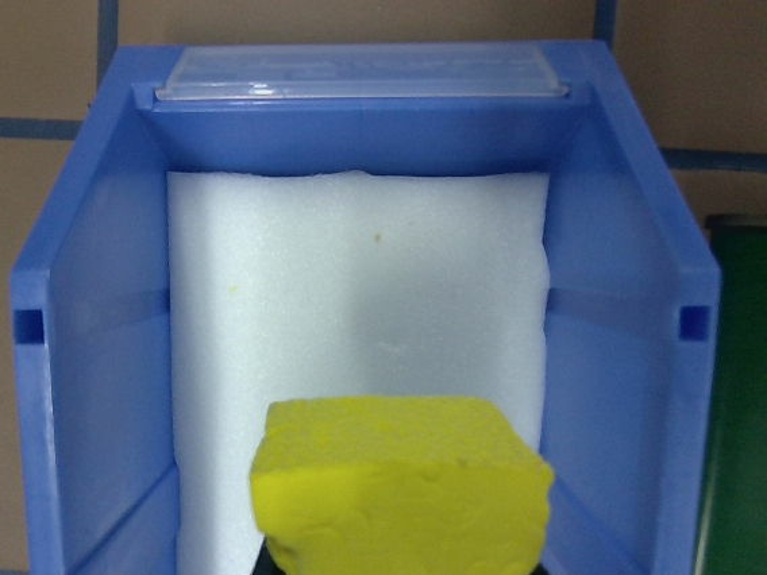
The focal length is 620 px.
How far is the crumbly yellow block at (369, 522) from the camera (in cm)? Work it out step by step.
Actual size: about 5.7 cm
Opposite edges: (257, 522), (546, 522)
Size in pixels = 546 - 257 = 289 px
Depth = focal length * actual size / size in pixels = 620 * 5.7 / 289 = 12.2 cm
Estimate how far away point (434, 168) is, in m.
0.29
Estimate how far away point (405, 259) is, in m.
0.29
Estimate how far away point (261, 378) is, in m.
0.30
